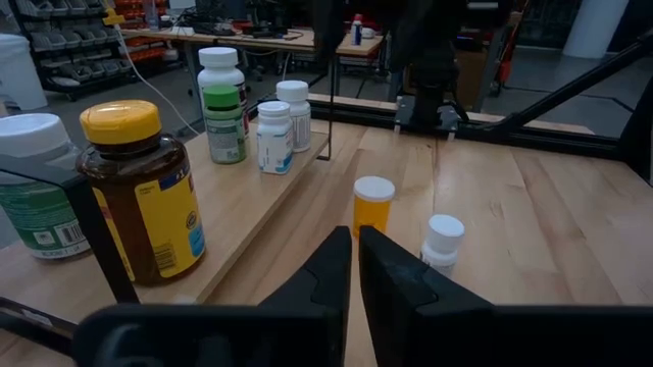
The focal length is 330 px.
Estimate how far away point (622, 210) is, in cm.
46.4
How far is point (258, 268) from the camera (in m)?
0.35
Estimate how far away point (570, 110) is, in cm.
306.0
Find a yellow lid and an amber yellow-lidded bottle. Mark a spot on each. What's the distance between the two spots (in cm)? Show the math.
Yellow lid: pixel (120, 121), depth ≈ 20.8 cm
Amber yellow-lidded bottle: pixel (135, 164), depth ≈ 21.9 cm
Difference across the image ≈ 2.7 cm
Depth difference = 21.9 − 20.8 = 1.1 cm
Distance = √(difference across the image² + depth difference²) = √(2.7² + 1.1²) = 2.9 cm
